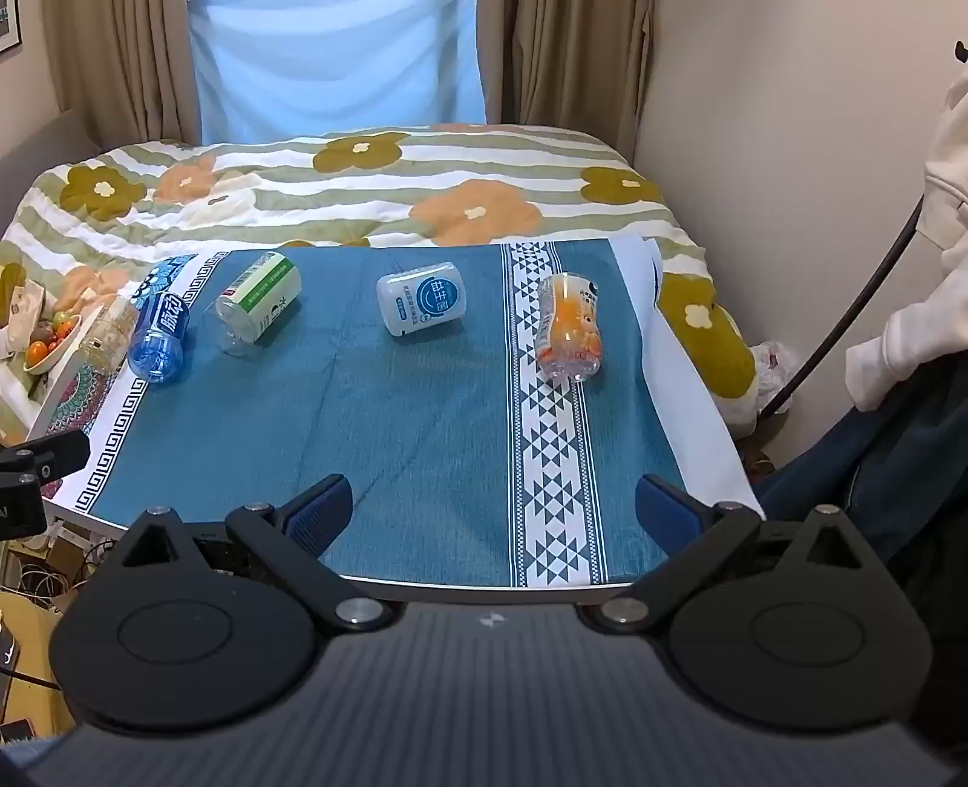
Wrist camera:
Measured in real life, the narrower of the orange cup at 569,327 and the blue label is the blue label.
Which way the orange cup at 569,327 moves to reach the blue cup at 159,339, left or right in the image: left.
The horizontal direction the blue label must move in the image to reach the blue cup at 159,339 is left.
